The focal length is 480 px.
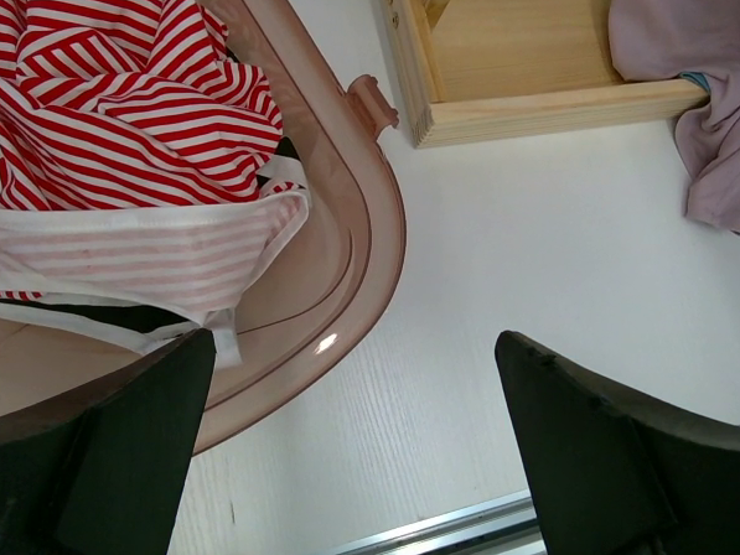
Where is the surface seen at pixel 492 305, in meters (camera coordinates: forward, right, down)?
(0.414, 0.105, 0.024)

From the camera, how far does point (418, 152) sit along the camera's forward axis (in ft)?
1.40

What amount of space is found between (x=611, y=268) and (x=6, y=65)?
474mm

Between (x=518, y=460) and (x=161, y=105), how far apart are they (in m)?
0.37

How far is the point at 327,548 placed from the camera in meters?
0.35

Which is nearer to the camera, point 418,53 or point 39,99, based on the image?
point 39,99

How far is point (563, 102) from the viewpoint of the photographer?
40.5 centimetres

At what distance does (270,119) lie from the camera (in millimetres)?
343

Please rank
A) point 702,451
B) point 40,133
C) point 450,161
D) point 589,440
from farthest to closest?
point 450,161 > point 40,133 > point 589,440 > point 702,451

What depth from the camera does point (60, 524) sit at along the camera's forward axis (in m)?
0.07

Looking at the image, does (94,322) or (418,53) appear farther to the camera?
(418,53)

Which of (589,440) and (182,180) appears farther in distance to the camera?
(182,180)

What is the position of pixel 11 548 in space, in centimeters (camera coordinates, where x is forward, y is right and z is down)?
(6.6, -4.9, 3.7)

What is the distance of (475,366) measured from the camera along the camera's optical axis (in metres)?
0.40

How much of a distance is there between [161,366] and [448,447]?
1.045ft

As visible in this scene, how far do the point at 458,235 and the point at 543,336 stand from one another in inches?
4.49

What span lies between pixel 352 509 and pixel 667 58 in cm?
48.8

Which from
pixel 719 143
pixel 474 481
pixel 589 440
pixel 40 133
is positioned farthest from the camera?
pixel 719 143

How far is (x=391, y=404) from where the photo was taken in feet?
1.25

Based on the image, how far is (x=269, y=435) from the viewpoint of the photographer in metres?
0.36

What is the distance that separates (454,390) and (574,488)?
30.2 cm

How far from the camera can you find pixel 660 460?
0.229ft

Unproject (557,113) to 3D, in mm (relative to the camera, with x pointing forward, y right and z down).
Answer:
(413, 160, -141)
